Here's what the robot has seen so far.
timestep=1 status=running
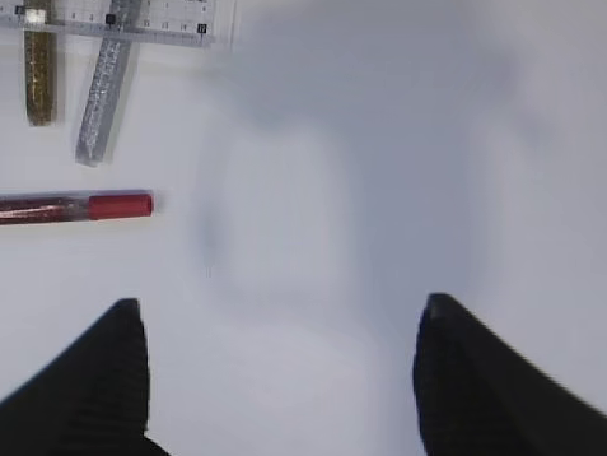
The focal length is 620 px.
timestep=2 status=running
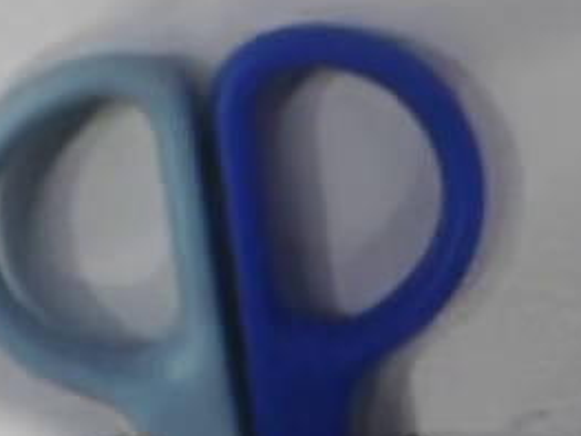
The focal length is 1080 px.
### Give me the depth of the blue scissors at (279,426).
10.7 cm.

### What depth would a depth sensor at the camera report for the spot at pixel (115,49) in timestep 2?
10.6 cm.

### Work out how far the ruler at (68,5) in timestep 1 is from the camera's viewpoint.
33.9 cm.

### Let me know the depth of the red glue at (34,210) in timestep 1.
34.4 cm.

